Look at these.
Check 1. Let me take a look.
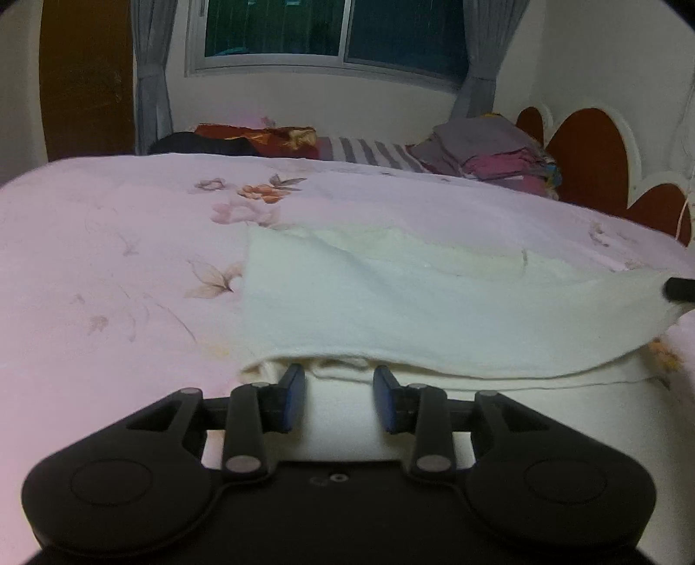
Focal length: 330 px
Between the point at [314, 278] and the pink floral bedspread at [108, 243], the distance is 208 millimeters.
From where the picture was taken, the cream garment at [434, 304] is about 224 millimeters away.
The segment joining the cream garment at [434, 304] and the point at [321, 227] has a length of 136 millimeters.
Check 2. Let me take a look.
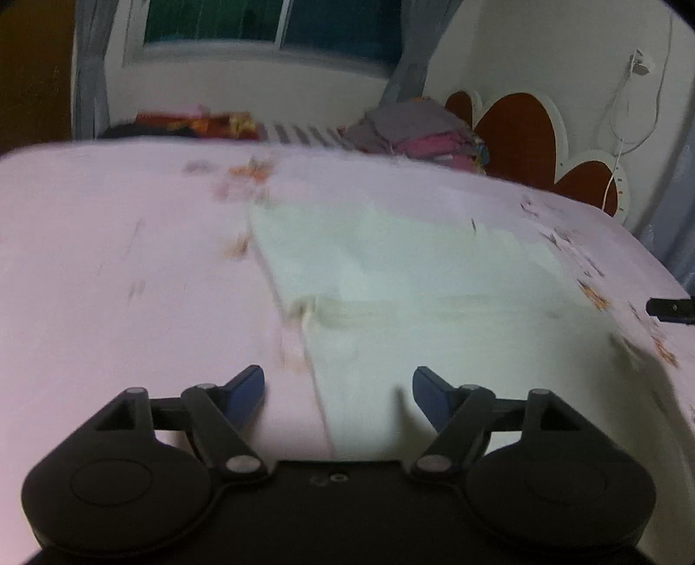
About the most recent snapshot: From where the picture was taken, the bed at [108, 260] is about 218 millimeters away.
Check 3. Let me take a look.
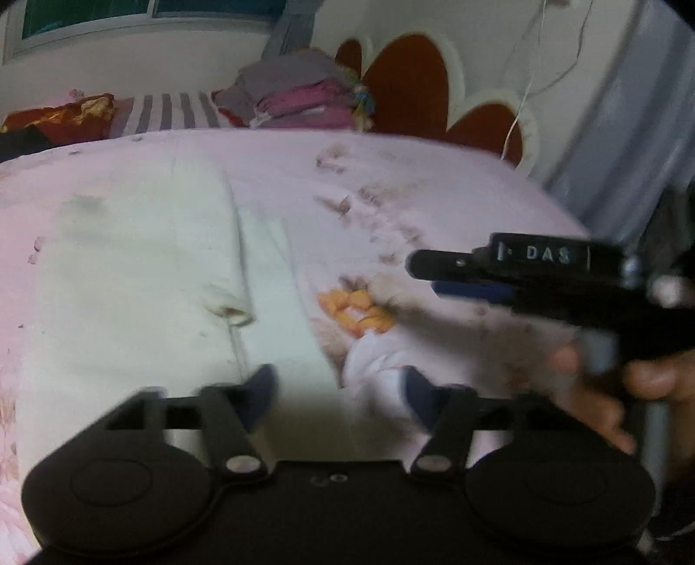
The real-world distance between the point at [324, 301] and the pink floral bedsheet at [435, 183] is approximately 372 millimeters.
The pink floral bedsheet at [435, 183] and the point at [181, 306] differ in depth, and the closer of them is the point at [181, 306].
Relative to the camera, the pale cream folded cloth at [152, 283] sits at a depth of 228 millimeters.
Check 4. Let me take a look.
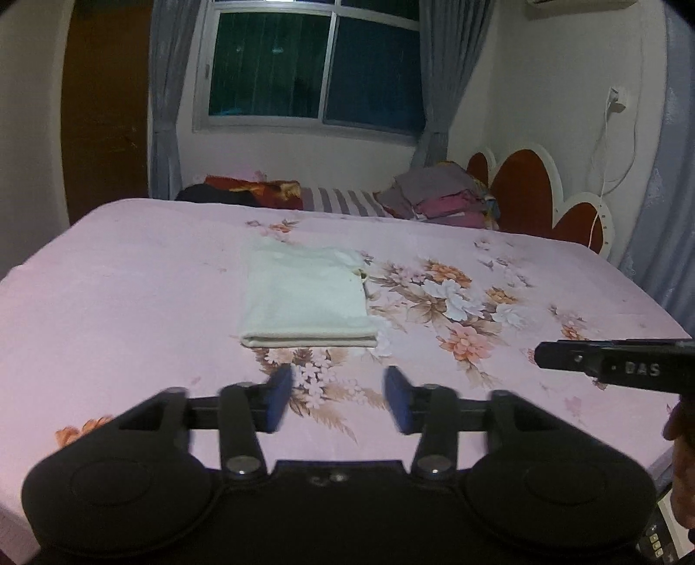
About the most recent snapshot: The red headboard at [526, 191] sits 1585 millimeters from the camera.
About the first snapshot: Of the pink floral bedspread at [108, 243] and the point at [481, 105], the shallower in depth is the pink floral bedspread at [108, 243].
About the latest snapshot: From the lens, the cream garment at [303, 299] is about 451 millimeters away.
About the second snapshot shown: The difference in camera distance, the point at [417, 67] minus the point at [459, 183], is 1057 millimeters.
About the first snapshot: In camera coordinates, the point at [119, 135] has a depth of 1457 millimeters.
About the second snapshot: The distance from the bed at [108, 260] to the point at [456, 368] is 289 millimeters.
